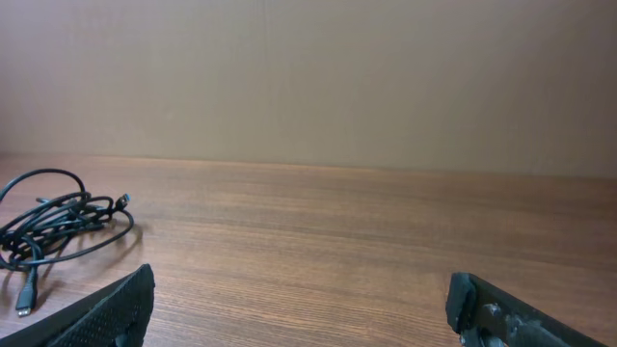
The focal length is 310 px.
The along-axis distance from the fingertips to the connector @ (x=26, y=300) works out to 7 inches.
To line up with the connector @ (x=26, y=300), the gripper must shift left.
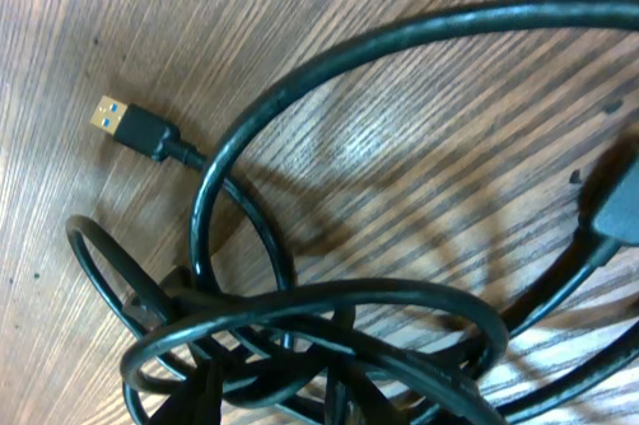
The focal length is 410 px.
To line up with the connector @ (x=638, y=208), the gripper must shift right.
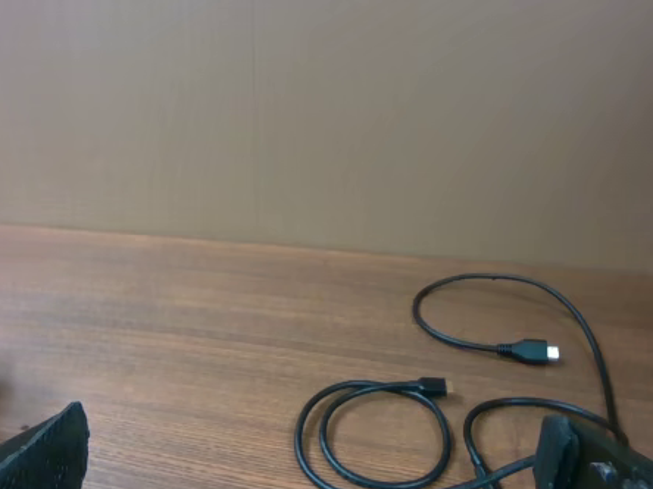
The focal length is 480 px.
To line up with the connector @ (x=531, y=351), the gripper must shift right.
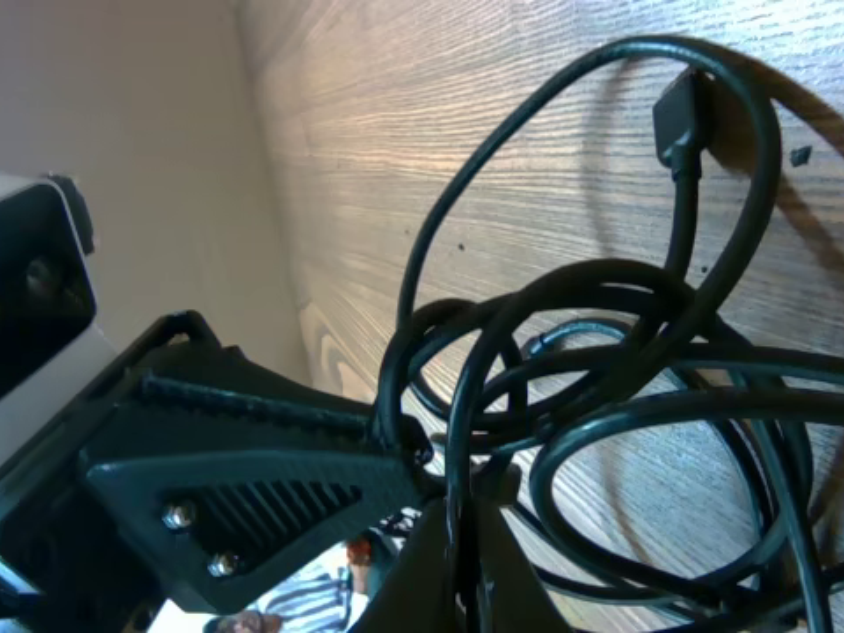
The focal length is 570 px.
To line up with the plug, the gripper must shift right.
